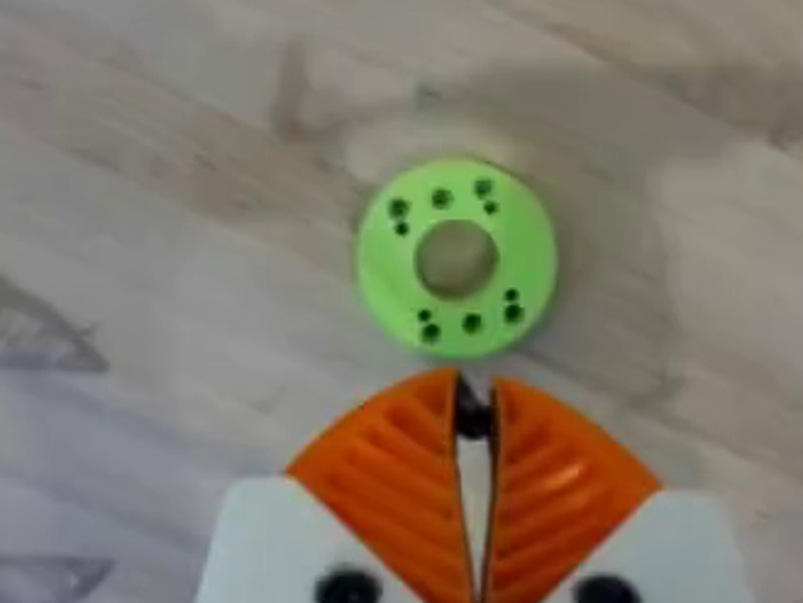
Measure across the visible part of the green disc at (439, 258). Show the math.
Actual size: about 8.8 cm
Opposite edges: (357, 258), (555, 258)
Size in the image = 555 - 357 = 198 px
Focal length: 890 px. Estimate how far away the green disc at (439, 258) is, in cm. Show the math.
Distance from the camera = focal length * actual size / size in the image = 890 * 8.8 / 198 = 39.6 cm
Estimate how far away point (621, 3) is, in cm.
39.0
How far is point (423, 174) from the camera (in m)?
0.387
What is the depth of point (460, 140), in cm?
40.2
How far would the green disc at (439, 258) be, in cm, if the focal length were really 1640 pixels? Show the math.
Distance from the camera = focal length * actual size / size in the image = 1640 * 8.8 / 198 = 72.9 cm
